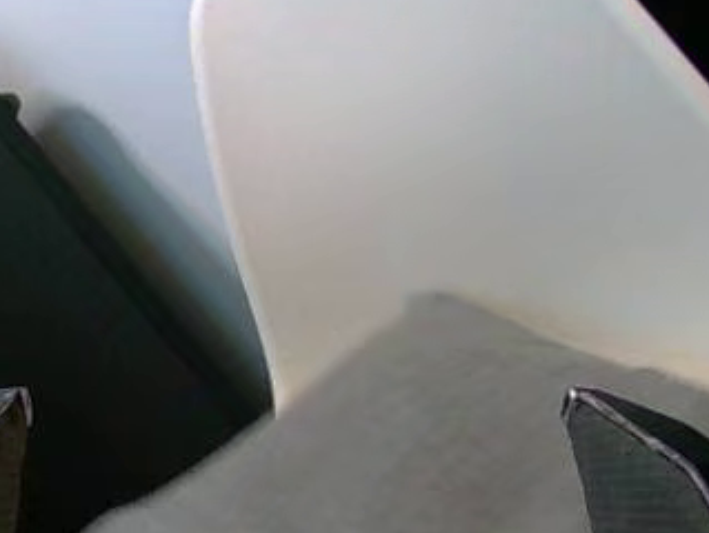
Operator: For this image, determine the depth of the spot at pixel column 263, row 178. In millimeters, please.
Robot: Roughly 589 mm.
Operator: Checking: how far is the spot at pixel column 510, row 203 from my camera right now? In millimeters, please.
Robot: The camera is 527 mm from the spot at pixel column 510, row 203.
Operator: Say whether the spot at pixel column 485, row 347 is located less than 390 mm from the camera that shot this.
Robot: nope
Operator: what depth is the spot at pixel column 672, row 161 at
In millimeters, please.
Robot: It's about 476 mm away.
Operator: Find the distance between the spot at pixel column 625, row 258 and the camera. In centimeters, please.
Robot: Roughly 50.8 cm.
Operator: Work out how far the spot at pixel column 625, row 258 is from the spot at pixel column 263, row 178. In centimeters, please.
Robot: About 22.6 cm apart.
